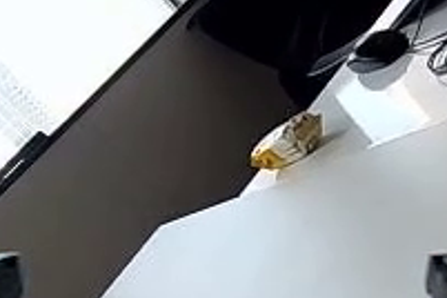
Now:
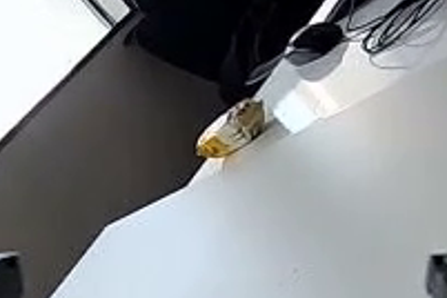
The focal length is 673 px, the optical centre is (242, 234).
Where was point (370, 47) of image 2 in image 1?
[436, 66]
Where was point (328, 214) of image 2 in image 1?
[379, 260]
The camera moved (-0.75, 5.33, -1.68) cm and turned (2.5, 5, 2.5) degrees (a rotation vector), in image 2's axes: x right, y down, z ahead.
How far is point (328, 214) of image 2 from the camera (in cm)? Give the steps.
Same point in image 1: (379, 260)
Lens distortion: small
Corrected for the turn = (379, 260) rotated by (-2.5, -5, -2.5) degrees = (321, 284)
Disparity in y = 284 − 214 = 70 px
Pixels from centre = 284 − 234 = 50 px
Depth = (focal length × move down − pixels from centre × move ahead) ÷ disparity = (673 × 5.33 − 50 × (-1.68)) ÷ 70 = (3587.09 − (-84)) ÷ 70 = 3671.09 ÷ 70 = 52.4 cm
